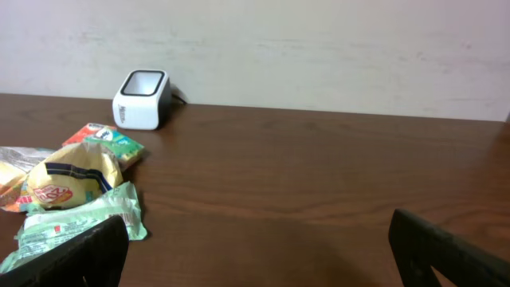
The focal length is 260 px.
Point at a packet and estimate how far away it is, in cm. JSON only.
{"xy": [76, 174], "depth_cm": 29.3}
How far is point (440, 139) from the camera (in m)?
0.493
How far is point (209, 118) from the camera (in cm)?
54.9
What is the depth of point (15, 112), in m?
0.557
